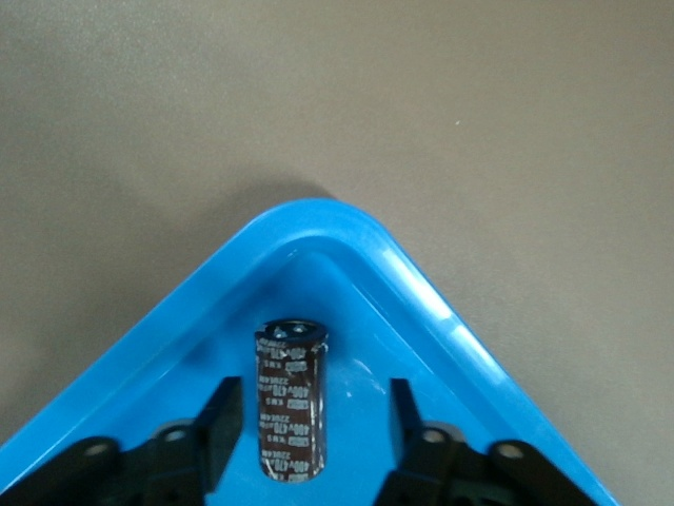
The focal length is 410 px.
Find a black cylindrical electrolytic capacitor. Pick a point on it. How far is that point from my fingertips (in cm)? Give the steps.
Where the fingertips would meet: at (314, 412), depth ≈ 16.4 cm
Black cylindrical electrolytic capacitor: at (291, 347), depth ≈ 15.0 cm
Forward = object depth - fingertip depth = 15.0 - 16.4 = -1.4 cm
Right of the fingertips ≈ -0.8 cm
Down from the fingertips ≈ -2.9 cm
Straight-line distance = √(forward² + right² + down²) = √((-1.4)² + (-0.8)² + (-2.9)²) = 3.3 cm
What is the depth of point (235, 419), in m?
0.148
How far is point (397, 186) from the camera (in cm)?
17.8
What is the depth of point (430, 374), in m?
0.195
